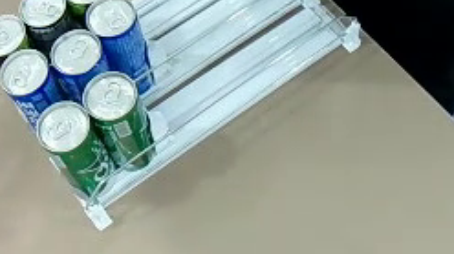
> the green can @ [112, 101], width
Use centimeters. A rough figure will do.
5 centimeters
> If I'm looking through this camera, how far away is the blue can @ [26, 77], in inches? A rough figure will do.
24 inches
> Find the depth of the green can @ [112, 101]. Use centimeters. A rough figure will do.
60 centimeters
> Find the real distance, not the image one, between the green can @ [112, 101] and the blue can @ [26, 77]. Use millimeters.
94 millimeters
